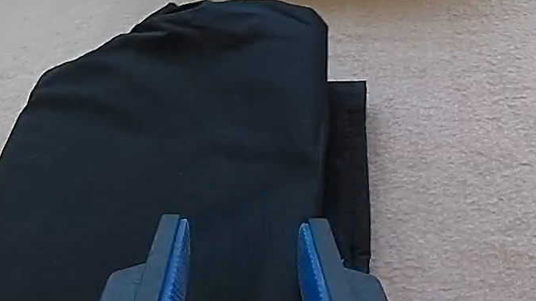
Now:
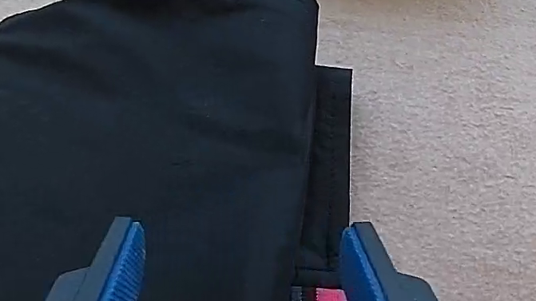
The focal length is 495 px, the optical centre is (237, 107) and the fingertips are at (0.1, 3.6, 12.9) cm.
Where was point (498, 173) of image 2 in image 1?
[513, 162]
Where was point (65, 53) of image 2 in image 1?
[99, 99]
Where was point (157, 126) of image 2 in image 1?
[185, 156]
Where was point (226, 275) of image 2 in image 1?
[252, 280]
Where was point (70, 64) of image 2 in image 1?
[105, 108]
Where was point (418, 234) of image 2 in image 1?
[439, 228]
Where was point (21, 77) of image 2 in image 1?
[63, 124]
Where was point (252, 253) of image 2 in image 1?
[275, 259]
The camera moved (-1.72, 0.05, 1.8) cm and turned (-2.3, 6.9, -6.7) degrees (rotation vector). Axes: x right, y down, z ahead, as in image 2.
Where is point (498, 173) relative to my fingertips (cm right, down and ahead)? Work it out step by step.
In image 1: (513, 162)
Lens distortion: significant, but it mostly cancels in the depth
Without the rotation = (513, 162) rotated by (2.3, -6.9, 6.7) degrees = (432, 166)
Parallax in x = 432 - 498 = -66 px
Pixels from centre = 432 - 237 = 195 px
Depth = (focal length × move right - pixels from centre × move ahead) / parallax = (495 × (-1.72) - 195 × 1.8) / (-66) = (-851.4 - 351) / (-66) = -1202.4 / (-66) = 18.2 cm
Right of the camera ≈ 10.7 cm
Down from the camera ≈ 2.7 cm
From the fingertips = (right, down, depth) - fingertips = (10.7, 2.7, 18.2) - (0.1, 3.6, 12.9) = (10.6, -0.9, 5.3) cm
Would the fingertips close on that exact spot? no
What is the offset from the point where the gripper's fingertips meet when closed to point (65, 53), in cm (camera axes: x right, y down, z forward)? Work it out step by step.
In image 1: (99, 99)
Lens distortion: too large to triangulate
Depth by eye ≈ 21.2 cm
Right of the camera ≈ -7.7 cm
Down from the camera ≈ -2.4 cm
From the fingertips = (right, down, depth) - fingertips = (-7.7, -2.4, 21.2) - (0.1, 3.6, 12.9) = (-7.8, -6.0, 8.3) cm
Would the fingertips close on that exact spot? no
